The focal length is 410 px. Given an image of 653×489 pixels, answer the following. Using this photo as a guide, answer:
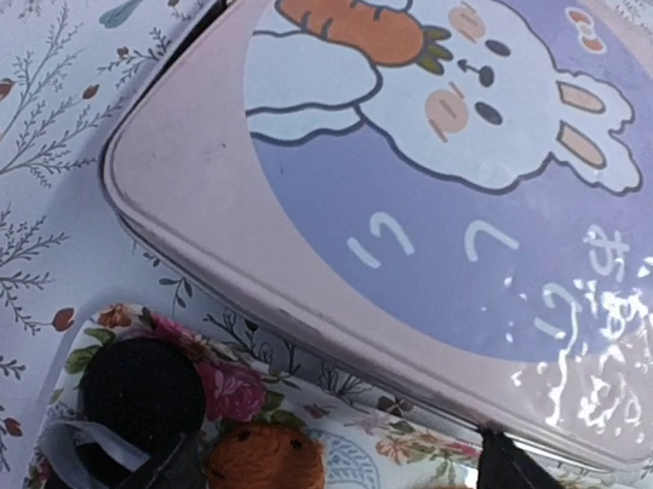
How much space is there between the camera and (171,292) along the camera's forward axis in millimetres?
155

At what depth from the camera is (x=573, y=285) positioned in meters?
0.097

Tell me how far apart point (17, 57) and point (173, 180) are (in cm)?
19.0

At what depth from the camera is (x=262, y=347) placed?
15.3 cm

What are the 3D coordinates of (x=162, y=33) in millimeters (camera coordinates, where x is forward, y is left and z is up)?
(186, 86, 110)

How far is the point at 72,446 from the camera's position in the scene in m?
0.114

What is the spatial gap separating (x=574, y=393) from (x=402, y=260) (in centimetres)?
5.7

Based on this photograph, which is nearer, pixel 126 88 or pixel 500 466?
pixel 500 466

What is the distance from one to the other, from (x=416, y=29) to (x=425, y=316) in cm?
8.9

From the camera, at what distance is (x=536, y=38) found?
0.123 metres

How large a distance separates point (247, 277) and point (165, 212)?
2.6 centimetres

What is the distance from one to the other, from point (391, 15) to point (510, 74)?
0.141 feet

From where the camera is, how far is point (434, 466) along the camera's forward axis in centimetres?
14.3

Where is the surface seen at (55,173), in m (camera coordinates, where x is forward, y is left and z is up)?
(0.162, 0.126, 0.033)

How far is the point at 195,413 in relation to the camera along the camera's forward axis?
0.132m

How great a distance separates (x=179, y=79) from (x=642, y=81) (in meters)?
0.168

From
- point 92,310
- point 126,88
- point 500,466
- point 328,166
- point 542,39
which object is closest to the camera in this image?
point 500,466

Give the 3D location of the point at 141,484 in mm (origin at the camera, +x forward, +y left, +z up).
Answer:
(67, 37, -47)

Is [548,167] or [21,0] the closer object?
[548,167]

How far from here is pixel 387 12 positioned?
0.390 ft

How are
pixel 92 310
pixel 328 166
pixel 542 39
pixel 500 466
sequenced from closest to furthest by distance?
1. pixel 500 466
2. pixel 328 166
3. pixel 542 39
4. pixel 92 310

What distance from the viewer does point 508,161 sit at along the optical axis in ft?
0.349

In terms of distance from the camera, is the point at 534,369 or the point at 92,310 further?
the point at 92,310
